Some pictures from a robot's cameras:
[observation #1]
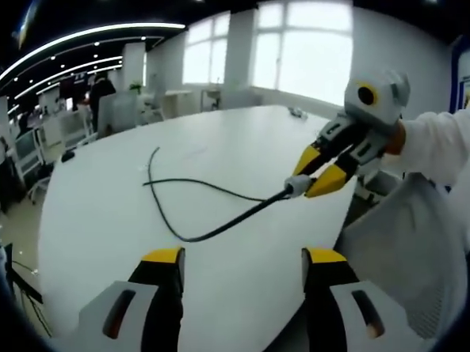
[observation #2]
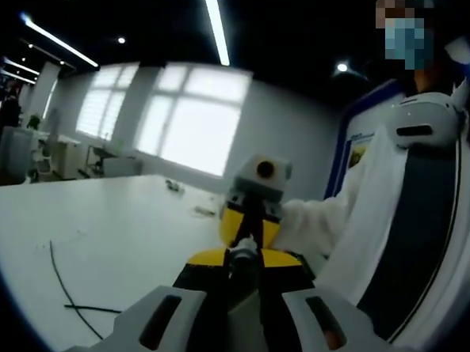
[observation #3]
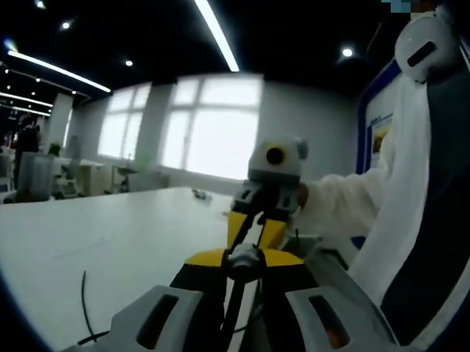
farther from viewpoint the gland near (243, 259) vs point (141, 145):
point (141, 145)
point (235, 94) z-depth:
249.9 centimetres
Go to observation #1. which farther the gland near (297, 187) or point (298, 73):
point (298, 73)
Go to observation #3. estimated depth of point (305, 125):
224.6 centimetres
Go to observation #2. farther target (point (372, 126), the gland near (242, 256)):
point (372, 126)
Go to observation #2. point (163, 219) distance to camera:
88.0 centimetres
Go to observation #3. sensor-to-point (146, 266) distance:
43.5 centimetres
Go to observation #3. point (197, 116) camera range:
264.0 centimetres
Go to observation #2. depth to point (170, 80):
245.5 centimetres
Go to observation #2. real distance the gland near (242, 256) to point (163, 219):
89.9 centimetres
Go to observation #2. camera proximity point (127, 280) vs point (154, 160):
point (127, 280)
